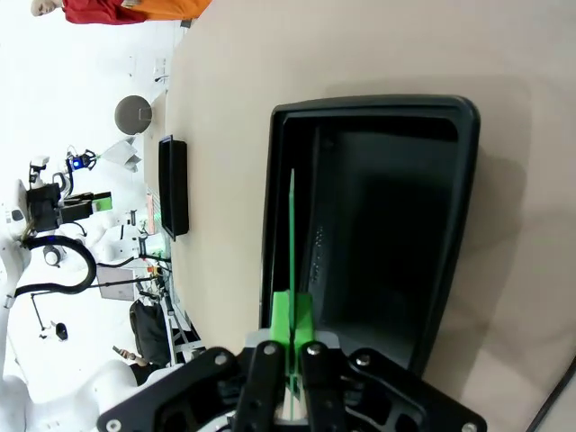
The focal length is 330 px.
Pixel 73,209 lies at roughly 50.0 centimetres from the camera.
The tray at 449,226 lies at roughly 10.4 centimetres from the camera.
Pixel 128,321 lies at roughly 279.6 centimetres from the camera.
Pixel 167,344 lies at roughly 177.6 centimetres from the camera.
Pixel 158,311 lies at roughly 180.1 centimetres from the camera.
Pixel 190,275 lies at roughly 60.4 centimetres from the camera.
